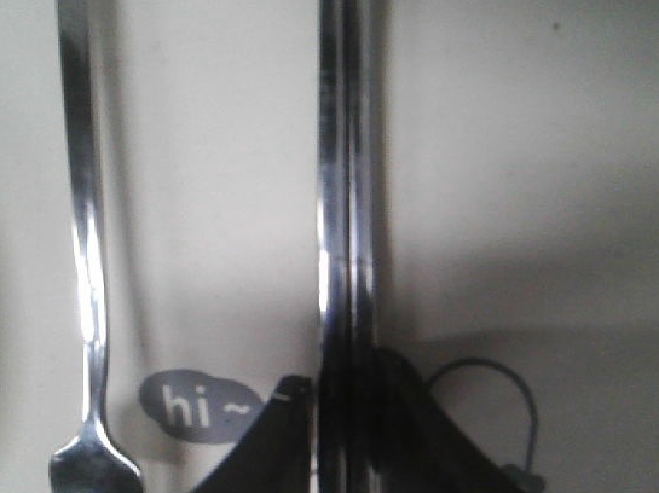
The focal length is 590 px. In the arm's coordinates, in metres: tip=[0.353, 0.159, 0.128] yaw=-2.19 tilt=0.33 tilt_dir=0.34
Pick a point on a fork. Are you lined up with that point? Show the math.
Fork: pixel (97, 487)
Where the gripper would land: (366, 399)
Error right in the picture ~ -0.058 m
Error up in the picture ~ -0.020 m
Picture right, in the arm's axes = (cos(yaw), sin(yaw)) = (cos(-2.19), sin(-2.19)) = (-0.580, -0.814)
Picture up, in the arm's axes = (-sin(yaw), cos(yaw)) = (0.814, -0.580)
Move = error right * picture right + error up * picture up = -0.058 * (-0.580, -0.814) + (-0.020) * (0.814, -0.580) = (0.017, 0.059) m
Target = tip + move = (0.353, 0.159) + (0.017, 0.059) = (0.370, 0.218) m
Distance to move = sqrt(0.017**2 + 0.059**2) = 0.061 m
Lined up (within 0.02 m)? 0.061 >= 0.02, so no
